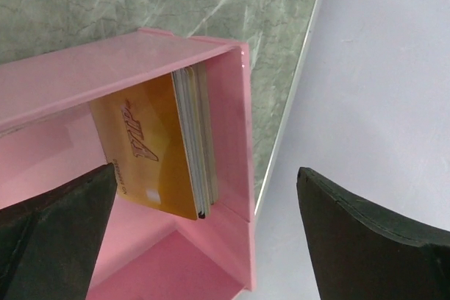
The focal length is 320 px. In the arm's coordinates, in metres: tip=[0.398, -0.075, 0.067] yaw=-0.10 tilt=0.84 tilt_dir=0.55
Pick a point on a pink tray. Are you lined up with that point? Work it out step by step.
Pink tray: pixel (6, 154)
Where the gripper would land if it went straight down: (197, 169)
Offset right in the image ≈ -0.068 m
Offset up in the image ≈ 0.010 m
Image right, in the arm's axes = (cos(yaw), sin(yaw)) = (cos(-0.10), sin(-0.10)) = (0.995, -0.100)
Image up, in the arm's axes = (-sin(yaw), cos(yaw)) = (0.100, 0.995)
Move = offset right · image right + offset up · image up = -0.068 · (0.995, -0.100) + 0.010 · (0.100, 0.995) = (-0.067, 0.017) m
Target = tip + move = (0.398, -0.075) + (-0.067, 0.017) = (0.331, -0.058) m
Length of the move = √((-0.067)² + 0.017²) = 0.069 m
Lined up (within 0.02 m)? 0.069 ≥ 0.02, so no
